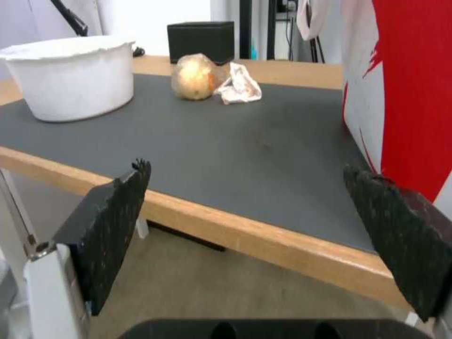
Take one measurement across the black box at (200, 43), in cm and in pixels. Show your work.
Actual size: about 22.5 cm
Edge pixels: (169, 44), (234, 43)
Apparent size = sqrt((234 - 169)^2 + (44 - 43)^2) = 65 px
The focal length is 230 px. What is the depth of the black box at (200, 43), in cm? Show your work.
Depth = focal length * actual size / apparent size = 230 * 22.5 / 65 = 79.6 cm
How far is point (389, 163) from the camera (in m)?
0.20
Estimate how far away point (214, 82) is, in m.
0.49
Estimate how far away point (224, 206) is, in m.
0.25
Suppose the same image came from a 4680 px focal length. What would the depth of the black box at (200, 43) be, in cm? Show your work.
Depth = focal length * actual size / apparent size = 4680 * 22.5 / 65 = 1620.0 cm
